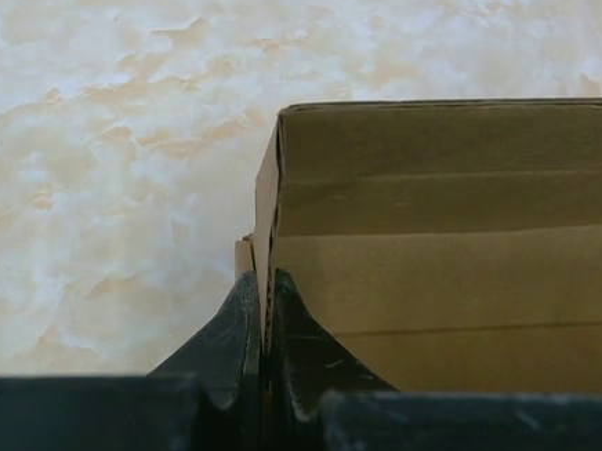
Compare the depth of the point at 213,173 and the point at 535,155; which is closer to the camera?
The point at 535,155
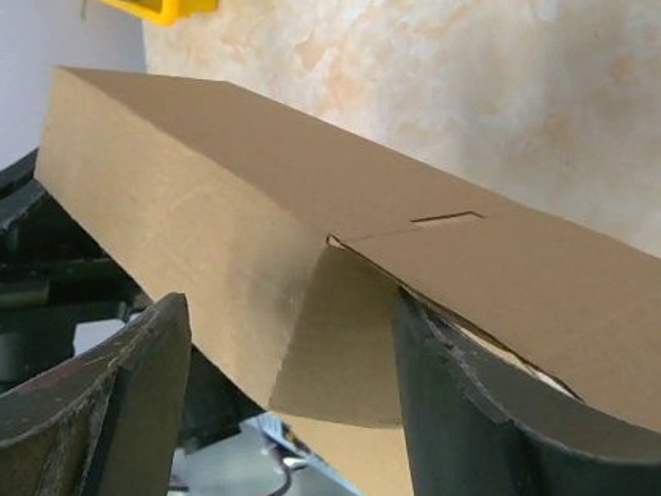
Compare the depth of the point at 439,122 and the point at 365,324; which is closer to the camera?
The point at 365,324
